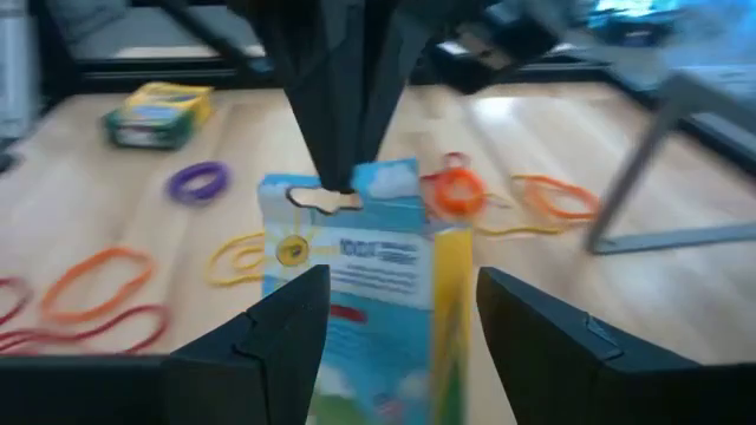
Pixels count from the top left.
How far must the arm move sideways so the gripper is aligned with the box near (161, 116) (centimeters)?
23 centimeters left, roughly.
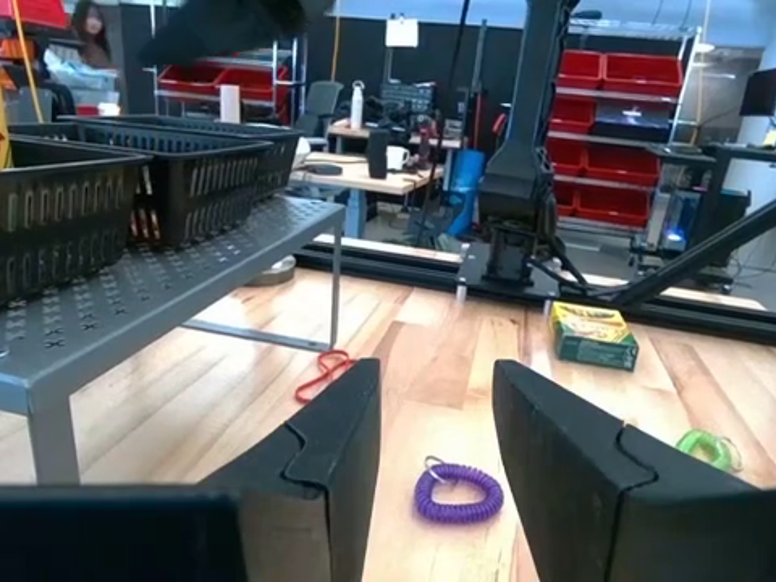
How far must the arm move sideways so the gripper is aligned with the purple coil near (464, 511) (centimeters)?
3 centimeters right, roughly.
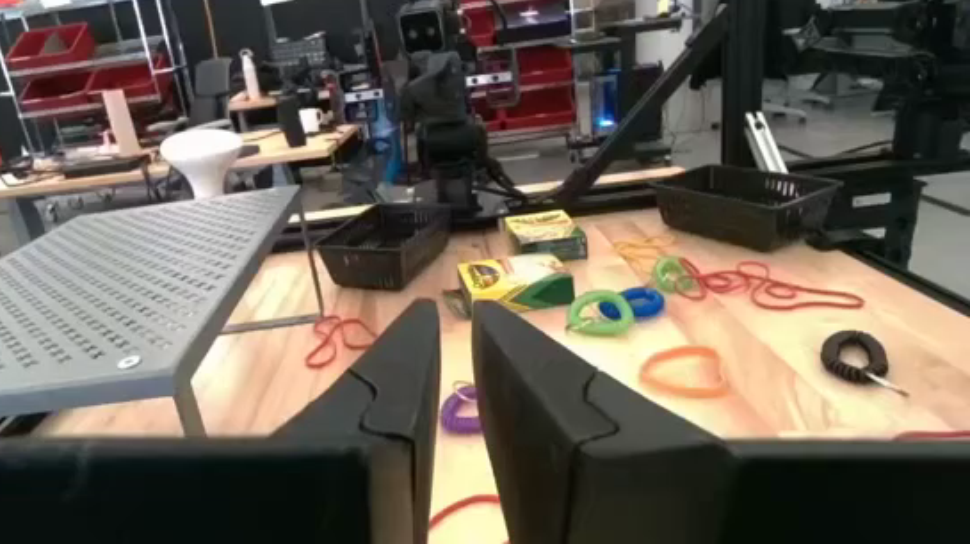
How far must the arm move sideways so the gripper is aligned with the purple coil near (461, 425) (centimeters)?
3 centimeters right, roughly.
